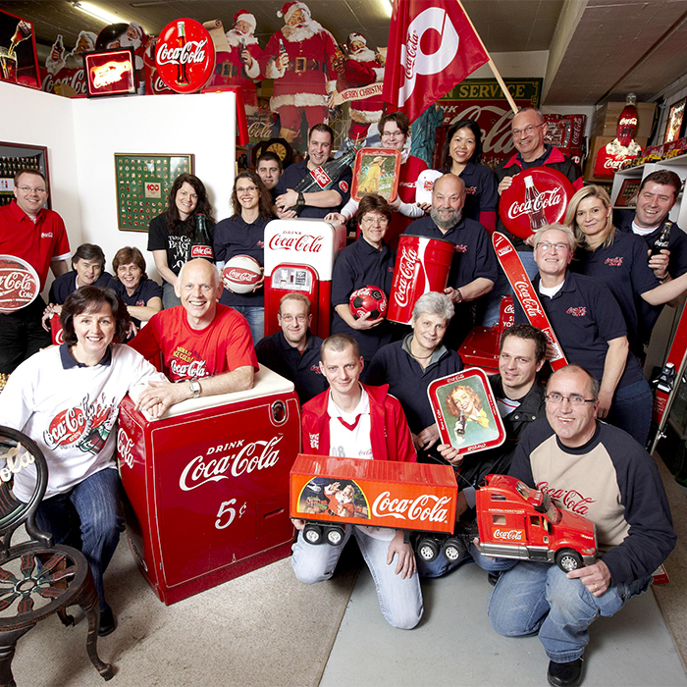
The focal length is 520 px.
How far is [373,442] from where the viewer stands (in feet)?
7.92

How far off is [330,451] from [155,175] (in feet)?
12.1

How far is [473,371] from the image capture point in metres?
2.48

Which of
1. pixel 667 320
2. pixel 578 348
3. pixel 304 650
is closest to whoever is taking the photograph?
pixel 304 650

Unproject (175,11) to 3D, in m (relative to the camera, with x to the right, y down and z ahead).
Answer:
(-2.57, -5.08, 7.91)

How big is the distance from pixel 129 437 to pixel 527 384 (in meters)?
1.90

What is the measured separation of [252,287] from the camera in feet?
12.2

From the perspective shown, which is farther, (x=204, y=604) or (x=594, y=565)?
(x=204, y=604)

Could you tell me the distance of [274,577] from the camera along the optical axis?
2635mm

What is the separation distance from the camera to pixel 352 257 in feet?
10.9

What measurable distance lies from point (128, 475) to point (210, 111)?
3.49m

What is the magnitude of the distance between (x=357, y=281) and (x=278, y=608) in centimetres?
192

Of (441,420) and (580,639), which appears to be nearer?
(580,639)

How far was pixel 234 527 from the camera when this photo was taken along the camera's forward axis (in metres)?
2.51

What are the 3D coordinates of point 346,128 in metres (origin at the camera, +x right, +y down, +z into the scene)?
(0.05, -2.99, 7.18)

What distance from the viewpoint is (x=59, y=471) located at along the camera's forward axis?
2.30 metres

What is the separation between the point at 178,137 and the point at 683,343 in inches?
174

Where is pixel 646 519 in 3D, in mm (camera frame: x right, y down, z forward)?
(1139, 663, 1948)

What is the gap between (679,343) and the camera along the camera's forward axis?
10.8ft

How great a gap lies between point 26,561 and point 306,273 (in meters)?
2.20

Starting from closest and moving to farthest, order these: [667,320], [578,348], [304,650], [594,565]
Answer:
[594,565]
[304,650]
[578,348]
[667,320]

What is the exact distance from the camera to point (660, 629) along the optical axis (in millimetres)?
2375

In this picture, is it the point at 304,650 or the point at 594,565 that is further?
the point at 304,650
